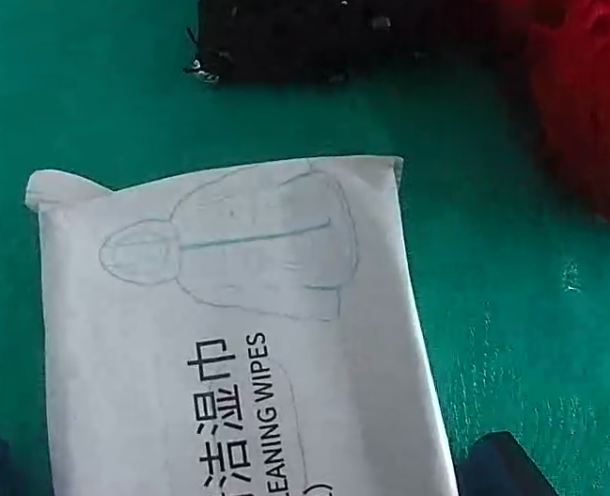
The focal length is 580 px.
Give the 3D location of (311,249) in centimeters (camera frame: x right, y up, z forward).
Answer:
(0.1, 0.0, 10.4)

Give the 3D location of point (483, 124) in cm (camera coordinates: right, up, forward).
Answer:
(5.1, 3.5, 15.5)

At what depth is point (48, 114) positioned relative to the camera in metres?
0.14

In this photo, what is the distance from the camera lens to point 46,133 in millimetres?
143

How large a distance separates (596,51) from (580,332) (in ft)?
0.22

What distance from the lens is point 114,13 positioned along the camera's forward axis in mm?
164

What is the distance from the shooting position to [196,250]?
10.3 centimetres

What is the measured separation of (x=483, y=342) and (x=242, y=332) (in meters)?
0.06

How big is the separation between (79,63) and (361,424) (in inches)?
5.01

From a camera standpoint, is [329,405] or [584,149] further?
[584,149]

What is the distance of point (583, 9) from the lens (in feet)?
0.36

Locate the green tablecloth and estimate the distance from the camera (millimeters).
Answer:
(59, 26), 160 millimeters

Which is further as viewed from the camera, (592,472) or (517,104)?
(517,104)

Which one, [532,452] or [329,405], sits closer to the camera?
[329,405]

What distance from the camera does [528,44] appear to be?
0.416 feet

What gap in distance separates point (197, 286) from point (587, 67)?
0.09 meters

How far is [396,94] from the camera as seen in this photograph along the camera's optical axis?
0.16 meters

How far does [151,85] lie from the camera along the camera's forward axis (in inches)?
5.97
